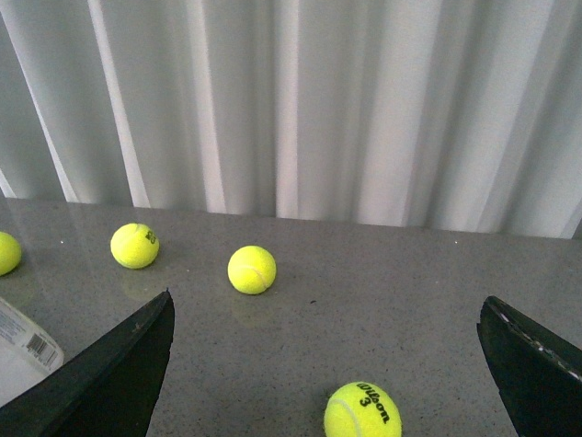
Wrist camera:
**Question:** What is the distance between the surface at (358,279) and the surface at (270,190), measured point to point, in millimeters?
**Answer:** Roughly 257 millimeters

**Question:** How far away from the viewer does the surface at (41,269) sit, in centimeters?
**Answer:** Roughly 56.3 centimeters

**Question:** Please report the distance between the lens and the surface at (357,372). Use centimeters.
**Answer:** Roughly 41.1 centimeters

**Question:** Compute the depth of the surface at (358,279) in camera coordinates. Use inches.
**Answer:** Roughly 21.8 inches

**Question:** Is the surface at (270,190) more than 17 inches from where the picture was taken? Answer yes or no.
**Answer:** Yes

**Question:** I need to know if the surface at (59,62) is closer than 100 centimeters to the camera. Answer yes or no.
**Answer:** Yes

